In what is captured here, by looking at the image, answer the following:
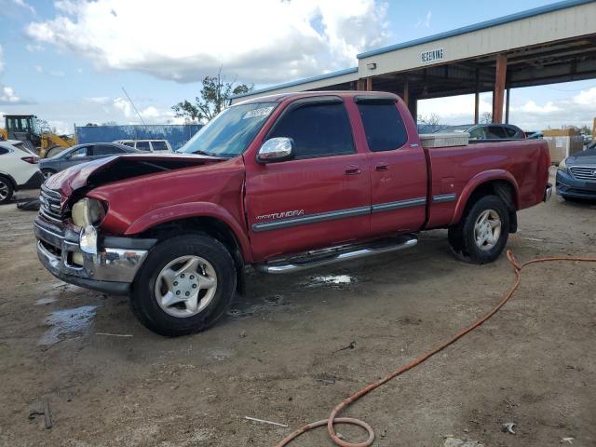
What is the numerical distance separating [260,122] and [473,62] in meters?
22.0

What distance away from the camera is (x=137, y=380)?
326 cm

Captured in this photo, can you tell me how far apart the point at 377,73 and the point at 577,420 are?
22.3 meters

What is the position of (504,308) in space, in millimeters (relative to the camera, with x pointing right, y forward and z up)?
(1913, 4410, -790)

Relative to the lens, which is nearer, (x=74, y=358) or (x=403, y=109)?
(x=74, y=358)

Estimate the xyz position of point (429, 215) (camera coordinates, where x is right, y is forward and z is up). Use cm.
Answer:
(146, 526, 9)

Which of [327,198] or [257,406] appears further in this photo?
[327,198]

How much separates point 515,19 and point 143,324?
1751 centimetres

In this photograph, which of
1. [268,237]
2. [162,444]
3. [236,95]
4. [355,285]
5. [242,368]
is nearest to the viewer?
[162,444]

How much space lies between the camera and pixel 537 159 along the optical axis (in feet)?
20.3

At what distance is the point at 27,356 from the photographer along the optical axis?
3646mm

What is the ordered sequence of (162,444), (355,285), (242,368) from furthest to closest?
(355,285) > (242,368) > (162,444)

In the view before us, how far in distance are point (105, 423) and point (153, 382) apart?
485 millimetres

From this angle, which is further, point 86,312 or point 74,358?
point 86,312

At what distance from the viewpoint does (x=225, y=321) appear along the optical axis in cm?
423

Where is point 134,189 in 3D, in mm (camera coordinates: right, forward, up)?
(-1236, 3598, 257)

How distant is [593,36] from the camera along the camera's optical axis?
16.1 metres

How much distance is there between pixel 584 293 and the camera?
476 cm

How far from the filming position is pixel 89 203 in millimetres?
3650

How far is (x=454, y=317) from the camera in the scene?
4234 mm

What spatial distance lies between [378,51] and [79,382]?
22.3 metres

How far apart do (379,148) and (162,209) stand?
2326 mm

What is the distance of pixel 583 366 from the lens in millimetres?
3311
